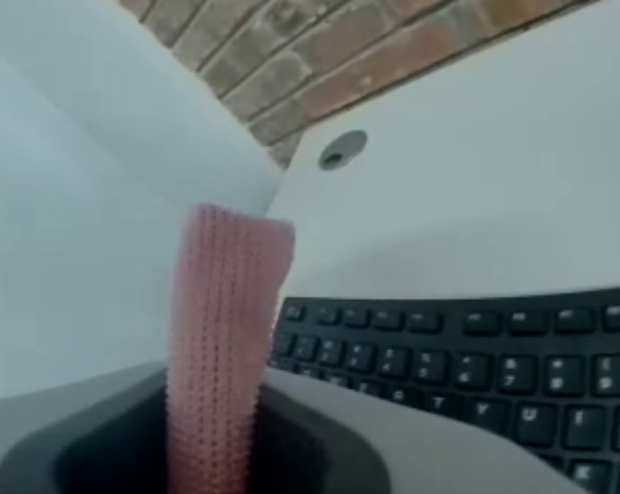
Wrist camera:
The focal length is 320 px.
Operator: What is the depth value of pixel (x=422, y=160)?
Robot: 28.8 cm
Operator: In three-dimensional space, how far apart are pixel (x=422, y=160) and pixel (x=200, y=135)?
Robot: 33.9 cm
Operator: does pixel (x=93, y=153) sit further than 10 cm away from the lens
Robot: Yes
